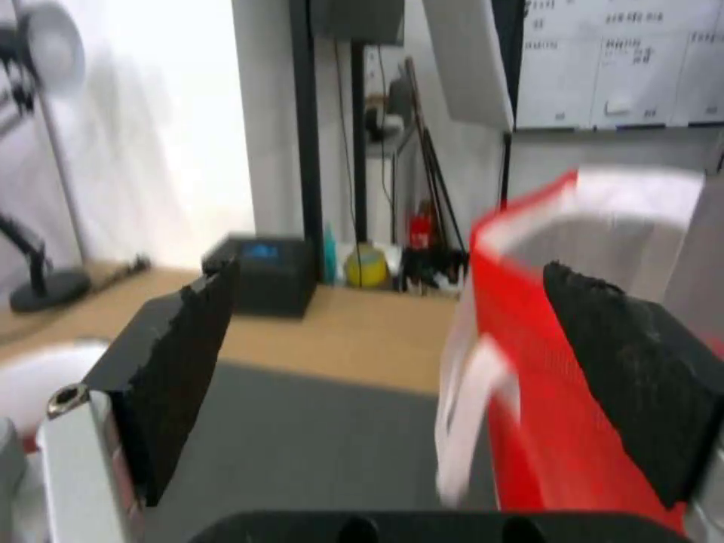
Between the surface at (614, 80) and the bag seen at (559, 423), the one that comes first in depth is the bag seen at (559, 423).
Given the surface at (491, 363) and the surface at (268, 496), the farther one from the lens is the surface at (268, 496).
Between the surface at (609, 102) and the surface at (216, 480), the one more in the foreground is the surface at (216, 480).
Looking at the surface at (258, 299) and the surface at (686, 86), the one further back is the surface at (686, 86).
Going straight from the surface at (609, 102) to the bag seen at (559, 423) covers 132 inches.
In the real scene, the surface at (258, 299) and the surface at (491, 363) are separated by 25 inches, point to point.
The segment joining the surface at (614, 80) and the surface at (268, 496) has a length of 130 inches.
